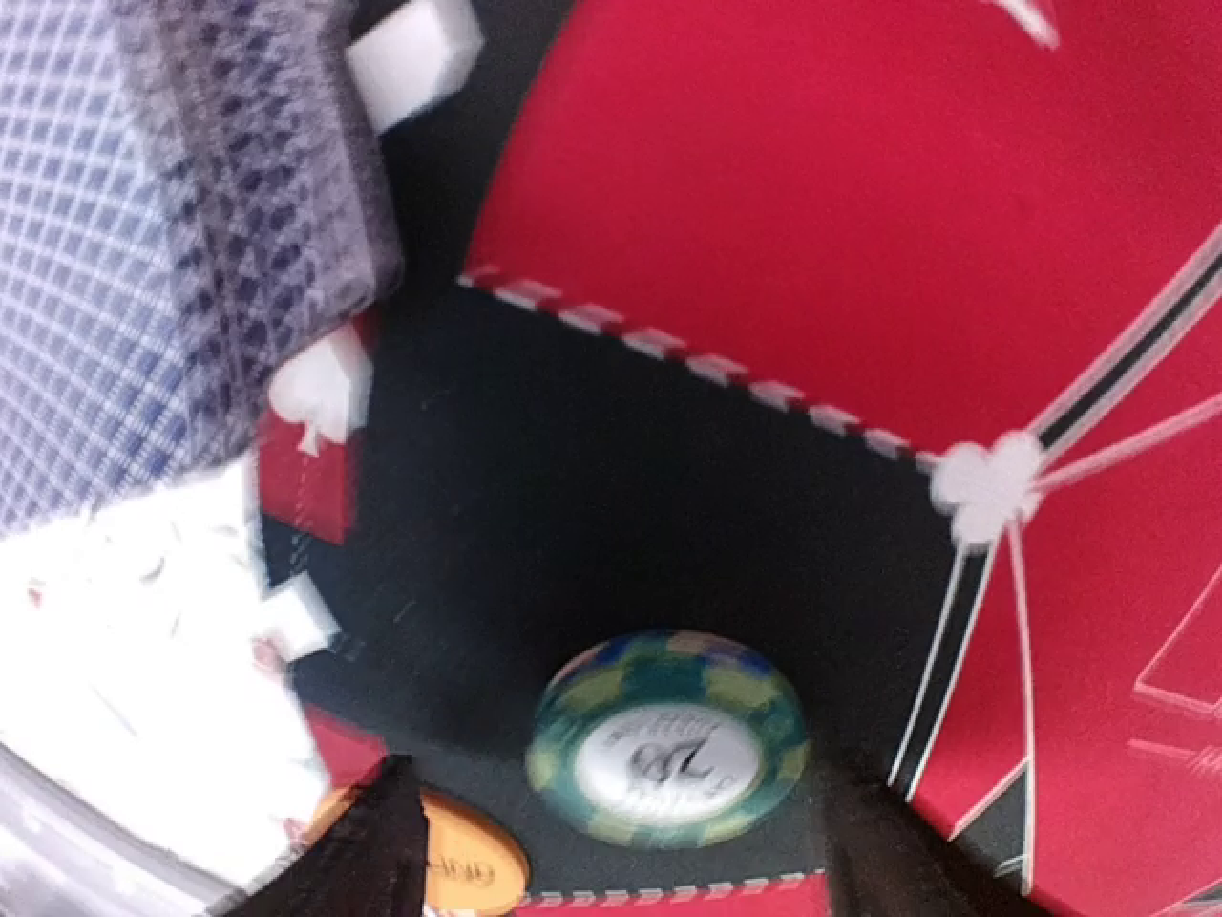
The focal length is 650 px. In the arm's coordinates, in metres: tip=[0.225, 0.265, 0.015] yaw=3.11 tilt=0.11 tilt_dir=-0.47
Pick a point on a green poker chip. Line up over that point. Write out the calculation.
Green poker chip: at (669, 744)
Going straight down, the gripper lands at: (622, 787)
Gap right in the picture: about 0.007 m
Gap up in the picture: about 0.015 m
Picture right, in the arm's axes = (cos(yaw), sin(yaw)) = (cos(3.11), sin(3.11)) = (-1.000, 0.032)
Picture up, in the arm's axes = (-sin(yaw), cos(yaw)) = (-0.032, -1.000)
Move = gap right * picture right + gap up * picture up = 0.007 * (-1.000, 0.032) + 0.015 * (-0.032, -1.000) = (-0.007, -0.015) m
Target = tip + move = (0.225, 0.265) + (-0.007, -0.015) = (0.218, 0.250) m
Length of the move = sqrt((-0.007)^2 + (-0.015)^2) = 0.017 m
Already lined up (within 0.02 m)? 0.017 < 0.02, so yes
